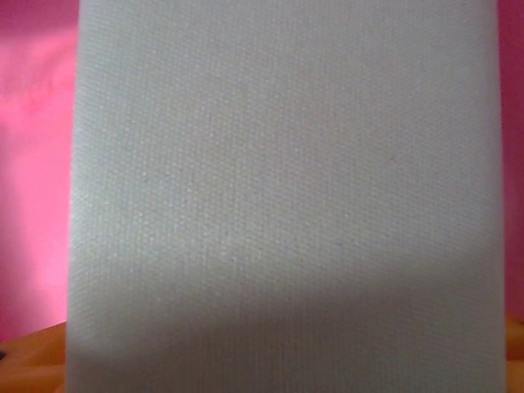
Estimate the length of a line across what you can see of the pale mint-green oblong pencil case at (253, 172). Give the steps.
True span ~ 6.7 cm
Edges: (73, 172), (500, 172)
Span in pixels = 500 - 73 = 427 px
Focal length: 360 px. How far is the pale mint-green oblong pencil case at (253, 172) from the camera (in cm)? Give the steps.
Distance from the camera = focal length * true span / span in pixels = 360 * 6.7 / 427 = 5.6 cm
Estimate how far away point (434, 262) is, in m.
0.054
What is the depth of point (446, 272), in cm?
5.4
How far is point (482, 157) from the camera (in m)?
0.056
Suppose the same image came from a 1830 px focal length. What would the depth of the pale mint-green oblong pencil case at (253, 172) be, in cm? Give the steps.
Distance from the camera = focal length * true span / span in pixels = 1830 * 6.7 / 427 = 28.7 cm
